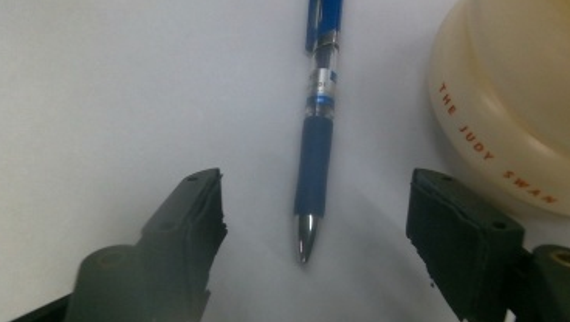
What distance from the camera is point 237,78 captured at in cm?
14.9

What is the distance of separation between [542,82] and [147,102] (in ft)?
0.46

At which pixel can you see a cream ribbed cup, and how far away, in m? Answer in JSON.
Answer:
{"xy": [530, 101], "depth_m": 0.091}

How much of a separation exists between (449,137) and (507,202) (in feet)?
0.11

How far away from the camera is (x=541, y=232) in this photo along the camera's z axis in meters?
0.12

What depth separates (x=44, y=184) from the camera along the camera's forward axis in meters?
0.13

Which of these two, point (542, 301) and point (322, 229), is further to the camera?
point (322, 229)

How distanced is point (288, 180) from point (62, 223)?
8.9 cm

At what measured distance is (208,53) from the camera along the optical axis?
6.06 inches

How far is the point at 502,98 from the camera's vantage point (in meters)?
0.10

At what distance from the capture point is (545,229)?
0.407 ft

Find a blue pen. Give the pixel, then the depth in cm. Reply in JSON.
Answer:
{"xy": [318, 123], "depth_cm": 13.0}

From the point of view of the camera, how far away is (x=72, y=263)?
0.12 meters

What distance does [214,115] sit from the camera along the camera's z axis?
0.14 meters

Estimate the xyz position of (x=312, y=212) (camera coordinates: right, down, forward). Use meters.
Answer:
(0.010, 0.019, 0.120)

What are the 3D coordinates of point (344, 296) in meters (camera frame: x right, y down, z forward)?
(0.021, 0.048, 0.118)

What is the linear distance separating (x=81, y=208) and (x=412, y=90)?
14.4 cm

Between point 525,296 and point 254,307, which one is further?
point 254,307

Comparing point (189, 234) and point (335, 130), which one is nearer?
point (189, 234)
